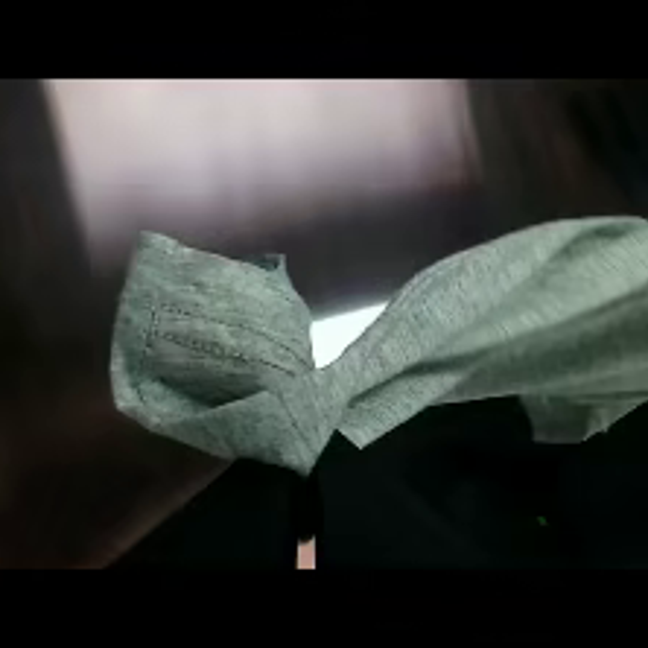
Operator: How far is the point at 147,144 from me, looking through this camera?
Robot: 0.61m
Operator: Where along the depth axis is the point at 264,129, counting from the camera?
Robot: 0.65m
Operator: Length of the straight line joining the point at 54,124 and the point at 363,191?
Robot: 0.28m
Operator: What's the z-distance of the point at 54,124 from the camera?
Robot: 0.58m
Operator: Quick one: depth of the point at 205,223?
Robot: 0.60m
